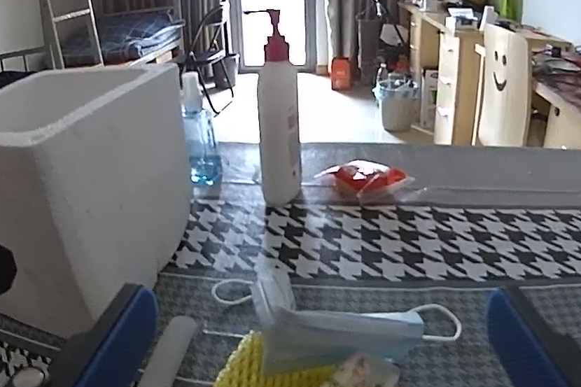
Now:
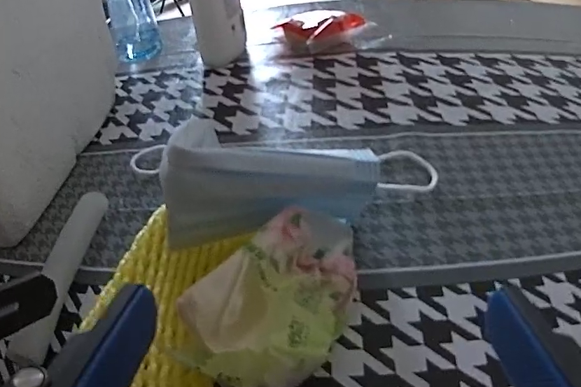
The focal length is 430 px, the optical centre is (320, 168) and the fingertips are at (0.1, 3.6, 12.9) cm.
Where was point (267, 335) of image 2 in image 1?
out of view
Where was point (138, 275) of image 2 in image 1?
out of view
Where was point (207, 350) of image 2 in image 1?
out of view
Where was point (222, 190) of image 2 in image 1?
[312, 340]
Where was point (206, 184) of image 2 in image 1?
[301, 335]
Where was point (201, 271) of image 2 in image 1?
out of view
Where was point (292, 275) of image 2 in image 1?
out of view
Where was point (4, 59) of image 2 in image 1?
[113, 196]
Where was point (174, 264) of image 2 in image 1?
[263, 385]
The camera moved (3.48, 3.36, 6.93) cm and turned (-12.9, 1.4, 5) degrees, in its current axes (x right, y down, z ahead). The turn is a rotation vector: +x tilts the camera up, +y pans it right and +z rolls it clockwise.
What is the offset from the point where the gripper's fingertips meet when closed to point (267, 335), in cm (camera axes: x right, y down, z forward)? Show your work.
Same point in image 1: out of view, so can't triangulate
Depth by eye ≈ 13.5 cm
Right of the camera ≈ -1.8 cm
Down from the camera ≈ 5.6 cm
From the fingertips = (right, down, depth) − fingertips = (-1.8, 5.6, 13.5) − (0.1, 3.6, 12.9) = (-1.9, 2.0, 0.6) cm
Between the fingers? no
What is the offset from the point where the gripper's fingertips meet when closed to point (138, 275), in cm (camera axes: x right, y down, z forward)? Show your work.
Same point in image 1: out of view, so can't triangulate
Depth by eye ≈ 17.9 cm
Right of the camera ≈ -8.3 cm
Down from the camera ≈ 4.9 cm
From the fingertips = (right, down, depth) − fingertips = (-8.3, 4.9, 17.9) − (0.1, 3.6, 12.9) = (-8.4, 1.3, 5.0) cm
Between the fingers? no
